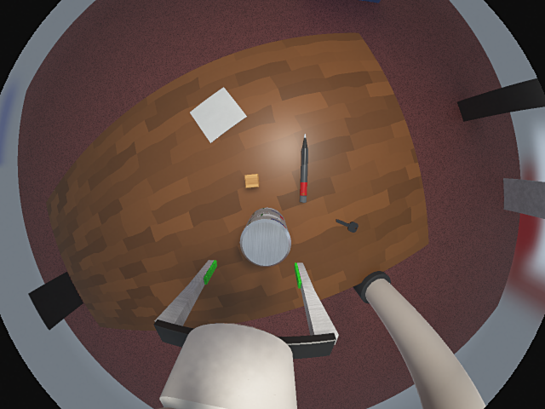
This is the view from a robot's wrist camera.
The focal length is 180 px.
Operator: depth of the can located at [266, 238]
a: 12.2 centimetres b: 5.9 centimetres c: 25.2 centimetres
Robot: c
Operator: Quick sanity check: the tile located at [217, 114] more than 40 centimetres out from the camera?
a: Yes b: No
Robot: b
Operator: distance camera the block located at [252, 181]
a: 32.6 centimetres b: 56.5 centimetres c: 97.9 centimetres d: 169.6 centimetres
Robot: a
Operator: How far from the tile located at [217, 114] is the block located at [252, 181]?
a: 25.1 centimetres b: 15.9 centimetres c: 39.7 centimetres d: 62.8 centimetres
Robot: b
